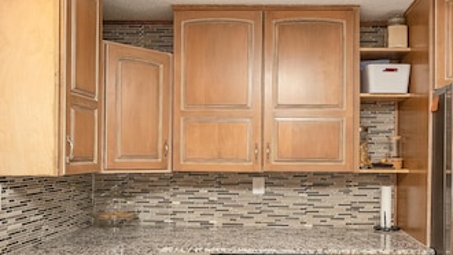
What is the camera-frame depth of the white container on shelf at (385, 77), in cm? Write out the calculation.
Opposite edges: (360, 77), (409, 78)
Physical span across the view: about 29.9 cm
Apparent span = sqrt((409 - 360)^2 + (78 - 77)^2) = 49 px
Focal length: about 470 px
Depth = focal length * physical span / apparent span = 470 * 29.9 / 49 = 286.8 cm
